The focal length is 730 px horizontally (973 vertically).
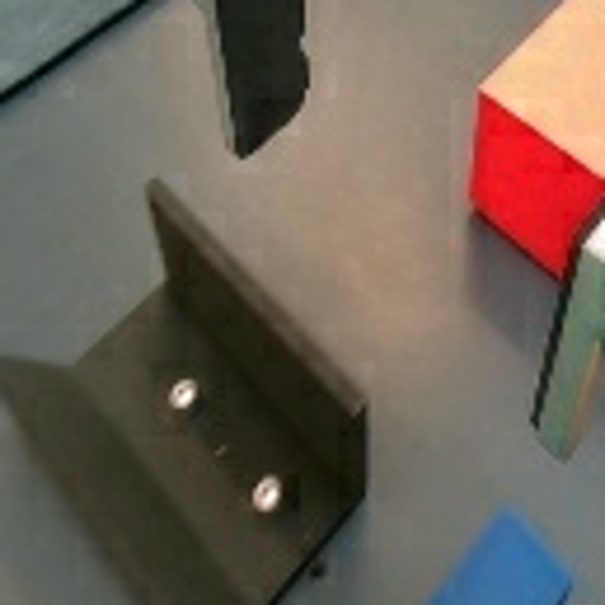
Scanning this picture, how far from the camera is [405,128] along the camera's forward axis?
38.5 cm

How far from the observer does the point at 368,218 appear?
0.356m

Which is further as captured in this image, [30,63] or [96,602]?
[30,63]

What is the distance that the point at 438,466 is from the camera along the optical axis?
286 mm

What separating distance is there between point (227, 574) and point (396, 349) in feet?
0.343

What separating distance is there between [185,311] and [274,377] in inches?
2.40

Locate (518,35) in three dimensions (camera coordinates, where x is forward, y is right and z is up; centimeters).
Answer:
(41.8, 12.3, 11.3)

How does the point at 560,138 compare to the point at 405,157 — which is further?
the point at 405,157

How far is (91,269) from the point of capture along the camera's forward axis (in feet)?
1.155

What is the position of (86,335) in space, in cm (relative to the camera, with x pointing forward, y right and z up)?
(33.3, -9.5, -1.2)

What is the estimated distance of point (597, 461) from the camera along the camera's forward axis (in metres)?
0.281

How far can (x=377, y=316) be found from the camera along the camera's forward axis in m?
0.326

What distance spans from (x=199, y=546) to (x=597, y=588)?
14.7 centimetres

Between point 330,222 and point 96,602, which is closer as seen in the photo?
point 96,602

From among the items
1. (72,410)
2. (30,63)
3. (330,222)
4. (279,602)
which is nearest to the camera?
(279,602)

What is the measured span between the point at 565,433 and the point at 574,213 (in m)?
0.193

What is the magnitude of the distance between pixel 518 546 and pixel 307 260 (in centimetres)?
15.0

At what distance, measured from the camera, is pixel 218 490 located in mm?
281

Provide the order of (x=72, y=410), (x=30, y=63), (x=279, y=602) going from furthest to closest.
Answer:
(x=30, y=63)
(x=72, y=410)
(x=279, y=602)

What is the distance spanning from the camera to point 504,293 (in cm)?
32.7

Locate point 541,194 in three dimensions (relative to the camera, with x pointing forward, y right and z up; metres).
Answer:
(0.312, 0.103, 0.035)

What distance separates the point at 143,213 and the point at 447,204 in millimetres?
148

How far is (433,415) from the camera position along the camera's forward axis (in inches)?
11.76
